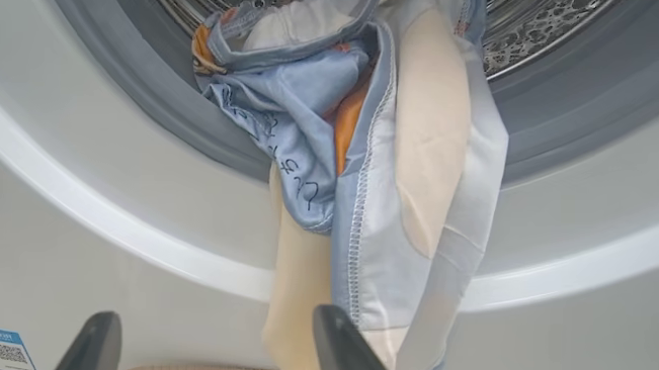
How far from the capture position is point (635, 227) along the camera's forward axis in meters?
0.28

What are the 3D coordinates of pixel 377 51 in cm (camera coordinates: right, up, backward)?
(2.0, 5.9, -23.6)

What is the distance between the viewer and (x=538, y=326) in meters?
0.33

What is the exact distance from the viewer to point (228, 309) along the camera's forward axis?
0.31m

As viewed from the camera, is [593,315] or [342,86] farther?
[593,315]

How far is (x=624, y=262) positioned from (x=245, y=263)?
0.653ft

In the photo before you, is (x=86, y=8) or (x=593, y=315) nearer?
(x=86, y=8)

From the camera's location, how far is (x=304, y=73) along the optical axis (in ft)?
0.78

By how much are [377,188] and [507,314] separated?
0.497 feet

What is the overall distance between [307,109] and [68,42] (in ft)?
0.37

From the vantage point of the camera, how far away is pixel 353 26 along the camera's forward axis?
0.769ft

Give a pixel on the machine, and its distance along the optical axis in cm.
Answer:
[217, 314], 31.6 cm

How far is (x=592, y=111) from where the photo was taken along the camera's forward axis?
0.802 feet

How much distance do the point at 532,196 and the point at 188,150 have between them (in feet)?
0.57

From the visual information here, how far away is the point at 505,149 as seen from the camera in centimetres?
24.5

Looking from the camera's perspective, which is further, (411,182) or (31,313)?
(31,313)

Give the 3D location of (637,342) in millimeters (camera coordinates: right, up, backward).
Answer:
(188, -99, -347)

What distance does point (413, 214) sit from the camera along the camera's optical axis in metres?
0.23
